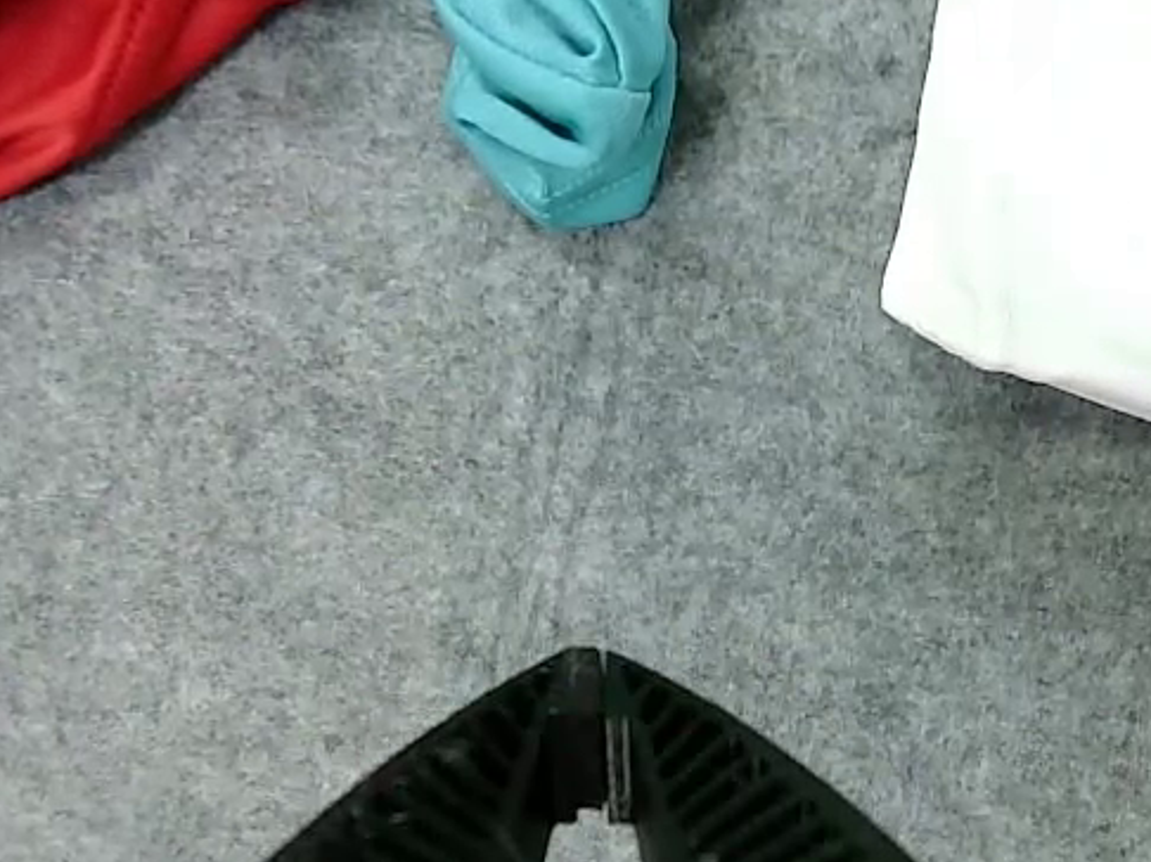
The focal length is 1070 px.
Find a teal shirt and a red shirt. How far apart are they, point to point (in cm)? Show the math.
Teal shirt: pixel (557, 69), depth ≈ 17.8 cm
Red shirt: pixel (81, 43), depth ≈ 21.3 cm
Difference across the image ≈ 9.8 cm
Depth difference = 21.3 - 17.8 = 3.5 cm
Straight-line distance = sqrt(difference across the image^2 + depth difference^2) = sqrt(9.8^2 + 3.5^2) = 10.4 cm
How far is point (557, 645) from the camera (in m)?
0.228
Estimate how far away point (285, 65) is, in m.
0.226
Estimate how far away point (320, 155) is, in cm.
22.7
